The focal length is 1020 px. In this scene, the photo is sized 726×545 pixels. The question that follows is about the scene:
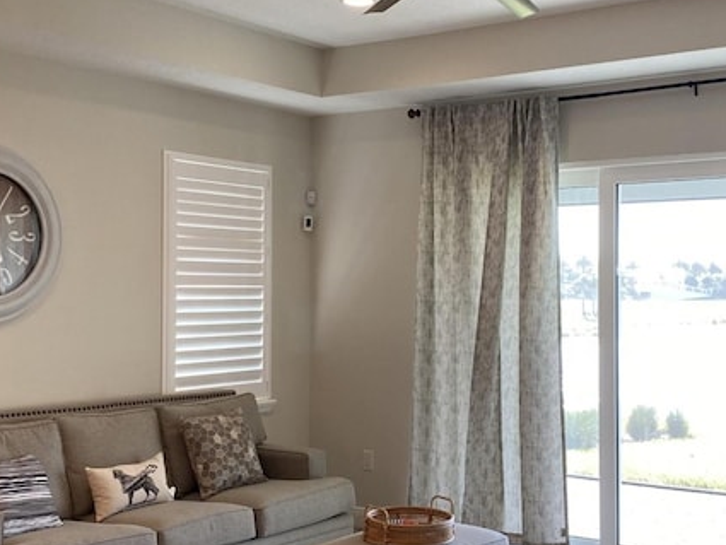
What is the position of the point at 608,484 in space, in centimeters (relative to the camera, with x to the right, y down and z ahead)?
(135, 117, 552)

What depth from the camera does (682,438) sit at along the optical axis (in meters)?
5.33

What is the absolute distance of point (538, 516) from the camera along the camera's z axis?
18.2 feet

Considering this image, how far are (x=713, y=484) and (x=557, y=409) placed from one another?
90cm

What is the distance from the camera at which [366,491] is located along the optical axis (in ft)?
21.2

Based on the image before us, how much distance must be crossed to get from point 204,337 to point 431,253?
1.43 m

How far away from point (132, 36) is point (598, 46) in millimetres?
2299

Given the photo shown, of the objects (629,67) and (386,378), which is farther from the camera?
(386,378)

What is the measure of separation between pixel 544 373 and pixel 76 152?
8.98 ft

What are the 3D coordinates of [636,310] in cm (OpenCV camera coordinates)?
(150, 21, 551)

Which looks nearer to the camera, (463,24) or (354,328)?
(463,24)

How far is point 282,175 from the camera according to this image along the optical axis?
658cm

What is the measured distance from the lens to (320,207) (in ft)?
22.1

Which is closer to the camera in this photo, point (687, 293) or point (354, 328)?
point (687, 293)

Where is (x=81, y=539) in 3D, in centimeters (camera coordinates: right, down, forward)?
(-114, 108, 421)

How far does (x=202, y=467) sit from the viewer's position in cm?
524

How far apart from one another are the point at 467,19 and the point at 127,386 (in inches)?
106

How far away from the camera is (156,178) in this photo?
576 centimetres

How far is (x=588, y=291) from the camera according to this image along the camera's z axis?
5664 millimetres

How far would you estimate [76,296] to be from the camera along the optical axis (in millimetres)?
5346

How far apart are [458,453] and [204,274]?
72.0 inches
